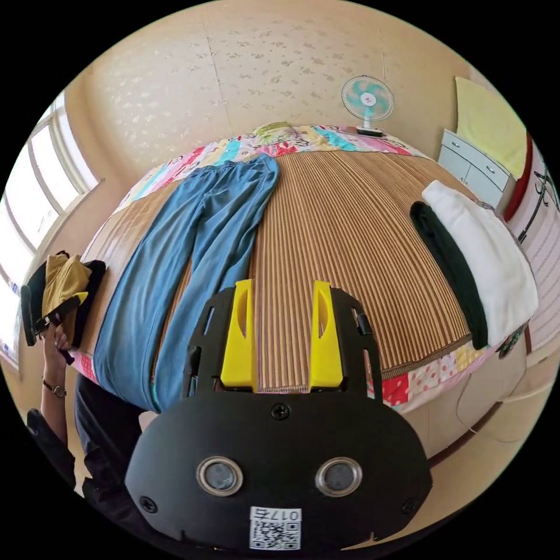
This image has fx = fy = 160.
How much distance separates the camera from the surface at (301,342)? 198 mm.
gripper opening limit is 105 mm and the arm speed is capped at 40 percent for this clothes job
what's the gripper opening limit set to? 105 mm
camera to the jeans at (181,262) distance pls 287 mm.
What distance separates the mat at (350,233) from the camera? 273 mm.
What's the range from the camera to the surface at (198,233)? 328 mm.
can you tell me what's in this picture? a fisheye view from a black and yellow gripper over a bed with a brown striped mat, with blue pants laid out on it, other clothes at the sides and a fan at the back.
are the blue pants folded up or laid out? they're laid out with the legs extended.
